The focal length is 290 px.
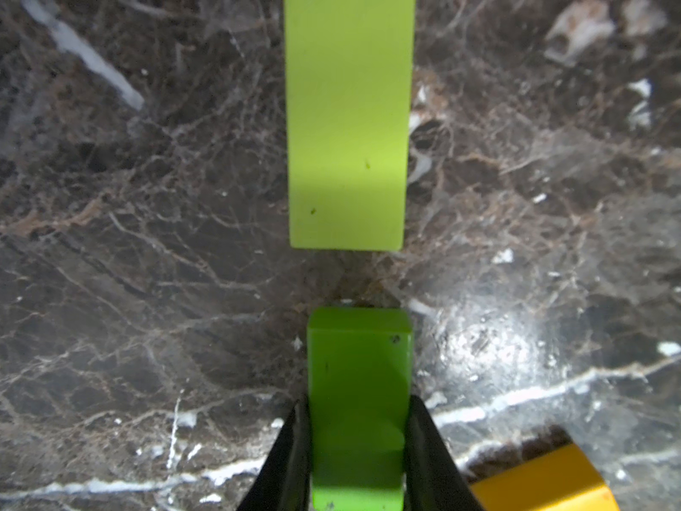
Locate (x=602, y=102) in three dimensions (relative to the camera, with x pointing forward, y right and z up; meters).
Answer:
(0.074, 0.071, 0.039)

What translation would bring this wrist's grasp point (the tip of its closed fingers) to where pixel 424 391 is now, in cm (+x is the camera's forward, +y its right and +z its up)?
(0.1, 2.5, 0.5)

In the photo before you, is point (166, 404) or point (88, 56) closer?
point (88, 56)

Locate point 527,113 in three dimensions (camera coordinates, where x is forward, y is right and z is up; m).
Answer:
(0.076, 0.052, 0.037)

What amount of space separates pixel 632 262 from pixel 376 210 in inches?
3.13

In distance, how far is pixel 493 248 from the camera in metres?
0.085

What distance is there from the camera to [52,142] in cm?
9.2

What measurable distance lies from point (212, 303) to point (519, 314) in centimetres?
10.0

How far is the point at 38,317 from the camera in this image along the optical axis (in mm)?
107

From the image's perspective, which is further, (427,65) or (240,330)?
(240,330)

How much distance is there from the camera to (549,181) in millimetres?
79

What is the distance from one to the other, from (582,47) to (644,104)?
0.074ft

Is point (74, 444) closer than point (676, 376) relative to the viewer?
No

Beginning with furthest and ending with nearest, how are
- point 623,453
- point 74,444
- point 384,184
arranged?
1. point 74,444
2. point 623,453
3. point 384,184

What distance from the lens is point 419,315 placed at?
9.2cm

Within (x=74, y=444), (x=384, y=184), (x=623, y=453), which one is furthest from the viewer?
(x=74, y=444)

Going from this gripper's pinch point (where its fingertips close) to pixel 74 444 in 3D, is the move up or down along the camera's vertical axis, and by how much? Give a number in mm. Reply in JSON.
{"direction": "down", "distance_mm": 21}

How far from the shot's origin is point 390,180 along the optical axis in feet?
0.230

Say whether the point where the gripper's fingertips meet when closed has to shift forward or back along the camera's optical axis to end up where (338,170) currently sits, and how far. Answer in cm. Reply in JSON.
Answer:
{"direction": "back", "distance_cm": 2.6}

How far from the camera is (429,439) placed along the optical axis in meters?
0.073

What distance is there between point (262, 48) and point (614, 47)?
0.094 metres

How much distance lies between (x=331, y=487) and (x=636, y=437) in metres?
0.103

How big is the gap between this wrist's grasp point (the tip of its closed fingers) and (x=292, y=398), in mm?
22

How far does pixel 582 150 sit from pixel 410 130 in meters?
0.048

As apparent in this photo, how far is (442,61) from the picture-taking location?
76 millimetres

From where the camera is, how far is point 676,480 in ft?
0.313

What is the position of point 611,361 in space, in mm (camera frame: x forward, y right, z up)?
(89, 87, -32)
